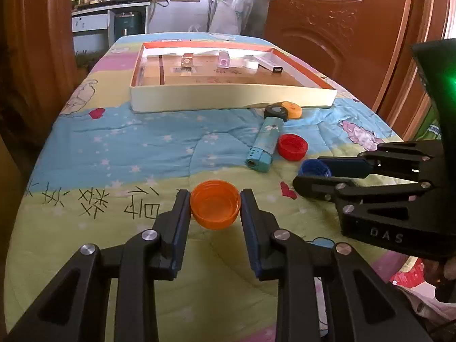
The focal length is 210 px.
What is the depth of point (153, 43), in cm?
37.6
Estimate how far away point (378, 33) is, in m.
0.457
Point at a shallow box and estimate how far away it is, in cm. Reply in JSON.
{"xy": [218, 98], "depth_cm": 24.3}
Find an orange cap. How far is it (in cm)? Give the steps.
Position in the image: (215, 208)
Endpoints: (215, 179), (215, 230)
Size in pixels = 230 - 179 = 51 px
Actual size ≈ 3.1 cm
Depth = focal length * actual size / size in pixels = 210 * 3.1 / 51 = 12.8 cm
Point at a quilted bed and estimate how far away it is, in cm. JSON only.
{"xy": [110, 149], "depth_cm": 17.4}
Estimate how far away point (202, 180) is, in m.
0.163
